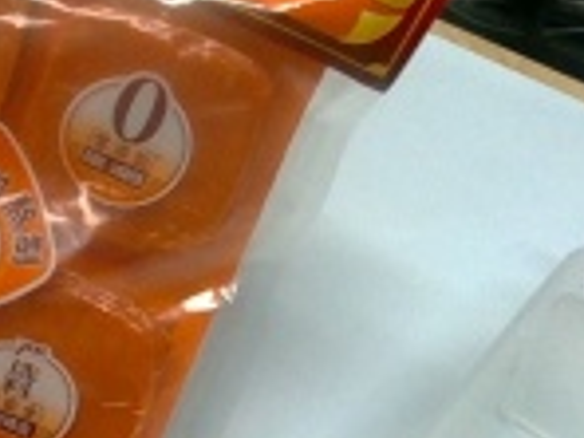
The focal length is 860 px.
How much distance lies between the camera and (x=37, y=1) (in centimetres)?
21.4

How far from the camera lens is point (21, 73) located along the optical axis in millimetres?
219

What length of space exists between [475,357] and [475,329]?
0.02m

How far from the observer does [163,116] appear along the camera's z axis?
22.0cm

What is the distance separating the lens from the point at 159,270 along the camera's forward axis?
234 mm

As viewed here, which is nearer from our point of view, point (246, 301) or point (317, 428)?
point (317, 428)

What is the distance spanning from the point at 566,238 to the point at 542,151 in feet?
0.25

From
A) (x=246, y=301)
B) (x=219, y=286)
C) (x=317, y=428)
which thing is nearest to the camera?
(x=219, y=286)

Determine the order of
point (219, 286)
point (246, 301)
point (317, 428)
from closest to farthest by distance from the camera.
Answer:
point (219, 286), point (317, 428), point (246, 301)

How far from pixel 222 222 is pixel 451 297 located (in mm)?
183

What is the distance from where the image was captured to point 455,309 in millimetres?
383

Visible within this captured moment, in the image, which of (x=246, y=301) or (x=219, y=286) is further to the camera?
(x=246, y=301)

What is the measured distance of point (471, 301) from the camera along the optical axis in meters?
0.39

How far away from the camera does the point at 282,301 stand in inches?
14.39

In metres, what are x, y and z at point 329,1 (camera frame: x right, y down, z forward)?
(0.009, -0.053, 0.209)

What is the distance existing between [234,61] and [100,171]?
47mm

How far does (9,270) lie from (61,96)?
0.05 metres

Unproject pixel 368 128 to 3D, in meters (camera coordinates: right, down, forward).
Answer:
(0.041, -0.051, 0.484)

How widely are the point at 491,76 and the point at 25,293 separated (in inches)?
15.57

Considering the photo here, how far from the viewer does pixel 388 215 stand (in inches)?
16.77

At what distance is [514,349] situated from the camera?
1.028 ft

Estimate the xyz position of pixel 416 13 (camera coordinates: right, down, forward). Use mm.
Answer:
(30, -50, 210)
